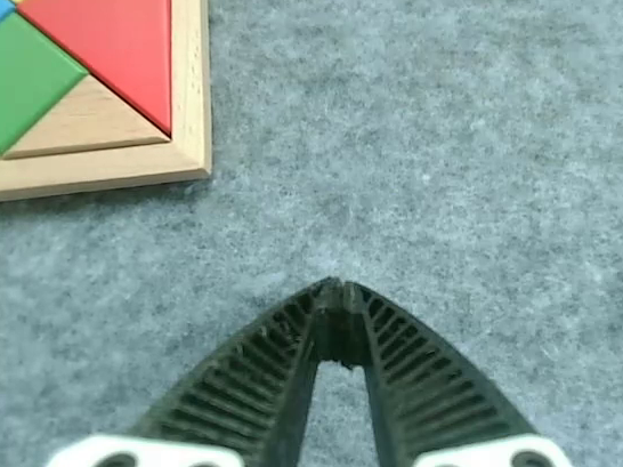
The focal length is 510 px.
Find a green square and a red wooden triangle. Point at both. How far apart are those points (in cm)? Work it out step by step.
Green square: pixel (35, 72), depth ≈ 15.8 cm
Red wooden triangle: pixel (104, 6), depth ≈ 16.5 cm
Gap across the image ≈ 2.9 cm
Depth gap = 16.5 - 15.8 = 0.7 cm
Straight-line distance = √(gap across the image² + depth gap²) = √(2.9² + 0.7²) = 3.0 cm
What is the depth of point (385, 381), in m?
0.092
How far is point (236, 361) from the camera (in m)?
0.096
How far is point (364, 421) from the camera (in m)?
0.140
